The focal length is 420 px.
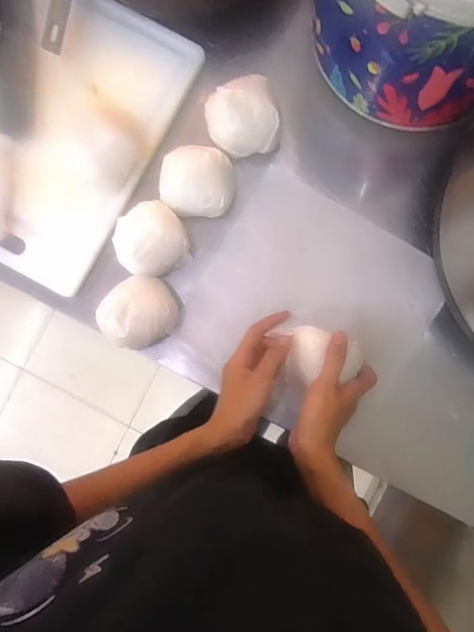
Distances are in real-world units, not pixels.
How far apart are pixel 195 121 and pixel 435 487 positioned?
1.762 ft

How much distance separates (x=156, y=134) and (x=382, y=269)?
12.51 inches

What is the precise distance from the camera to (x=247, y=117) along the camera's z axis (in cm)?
47.5

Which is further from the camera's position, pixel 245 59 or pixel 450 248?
pixel 245 59

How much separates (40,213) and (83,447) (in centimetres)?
93.7

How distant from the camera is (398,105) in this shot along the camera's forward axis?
449 millimetres

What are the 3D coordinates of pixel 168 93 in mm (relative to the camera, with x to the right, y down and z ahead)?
(-82, -267, 518)

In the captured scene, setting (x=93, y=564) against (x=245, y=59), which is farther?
(x=245, y=59)

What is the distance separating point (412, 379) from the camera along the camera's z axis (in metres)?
0.513

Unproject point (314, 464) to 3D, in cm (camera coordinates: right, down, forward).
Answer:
(7.2, 13.8, 38.0)

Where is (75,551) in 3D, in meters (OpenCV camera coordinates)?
(-0.084, 0.122, 0.213)

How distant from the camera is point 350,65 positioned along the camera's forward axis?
0.440 meters

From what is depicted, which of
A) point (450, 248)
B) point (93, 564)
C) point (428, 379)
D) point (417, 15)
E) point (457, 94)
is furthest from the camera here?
point (428, 379)

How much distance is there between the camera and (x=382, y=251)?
0.503 meters

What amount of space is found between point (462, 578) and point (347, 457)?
1.310m

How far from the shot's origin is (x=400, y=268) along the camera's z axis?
50.3 centimetres

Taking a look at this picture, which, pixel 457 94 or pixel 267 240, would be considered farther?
pixel 267 240

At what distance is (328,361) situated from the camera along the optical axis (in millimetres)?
417

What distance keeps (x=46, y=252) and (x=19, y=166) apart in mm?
105

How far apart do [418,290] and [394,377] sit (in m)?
0.110

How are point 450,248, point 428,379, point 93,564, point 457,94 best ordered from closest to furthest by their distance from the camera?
1. point 93,564
2. point 457,94
3. point 450,248
4. point 428,379

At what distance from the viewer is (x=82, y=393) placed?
50.75 inches

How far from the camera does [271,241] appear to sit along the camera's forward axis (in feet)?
1.679
